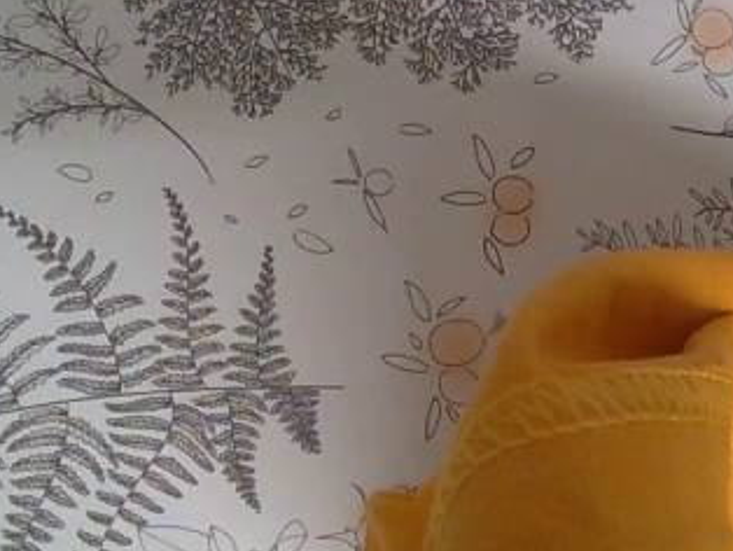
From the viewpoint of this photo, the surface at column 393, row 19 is 8.5 inches away.
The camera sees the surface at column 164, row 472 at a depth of 8.6 inches.
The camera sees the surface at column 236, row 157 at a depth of 8.6 inches.
